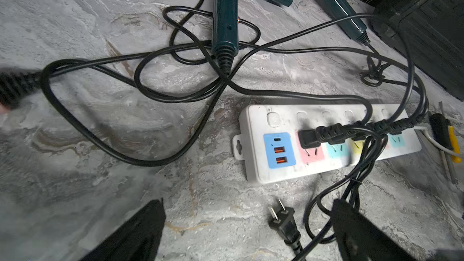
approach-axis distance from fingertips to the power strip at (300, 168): 82 mm
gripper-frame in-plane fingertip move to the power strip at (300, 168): right by 55 mm, down by 51 mm
